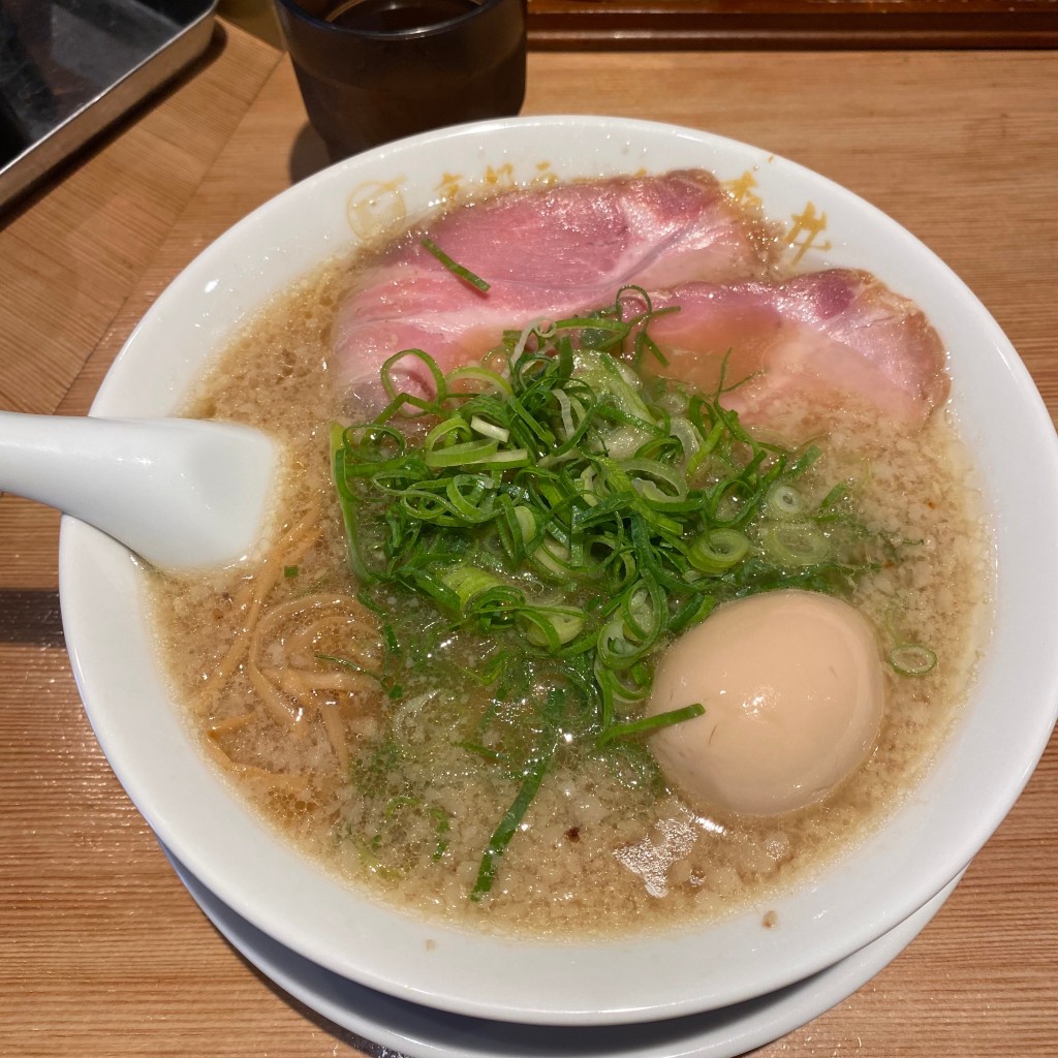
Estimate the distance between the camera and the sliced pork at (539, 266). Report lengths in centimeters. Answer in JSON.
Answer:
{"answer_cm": 25.7}
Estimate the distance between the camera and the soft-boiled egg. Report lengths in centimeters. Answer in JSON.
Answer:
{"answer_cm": 19.7}
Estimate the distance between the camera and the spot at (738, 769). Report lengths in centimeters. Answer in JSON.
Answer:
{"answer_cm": 19.7}
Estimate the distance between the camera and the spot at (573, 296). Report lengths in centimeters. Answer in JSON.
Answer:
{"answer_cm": 25.1}
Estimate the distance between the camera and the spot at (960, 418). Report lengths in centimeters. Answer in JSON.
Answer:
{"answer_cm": 23.4}
